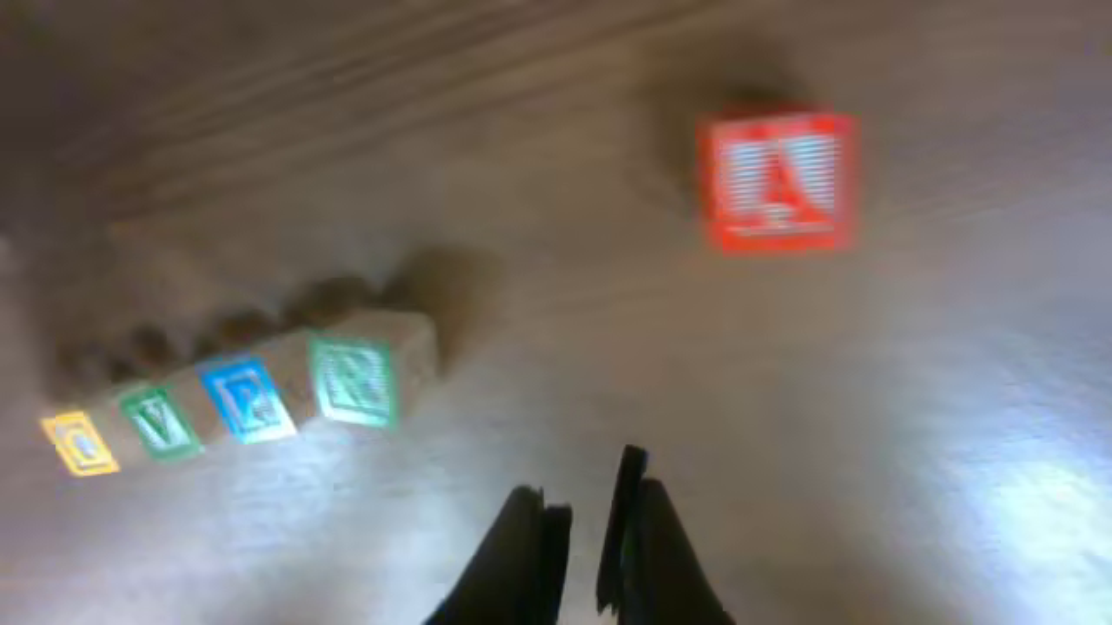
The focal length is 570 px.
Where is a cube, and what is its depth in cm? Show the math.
Location: (777, 179)
Edge pixels: (776, 110), (781, 250)
Size in the image = √((781 − 776)² + (250 − 110)²) = 140 px
Actual size ≈ 3.3 cm
Distance = focal length × actual size ÷ size in the image = 570 × 3.3 ÷ 140 = 13.4 cm
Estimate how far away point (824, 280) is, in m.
0.164
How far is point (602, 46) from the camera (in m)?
0.157
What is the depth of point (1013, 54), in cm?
13.4
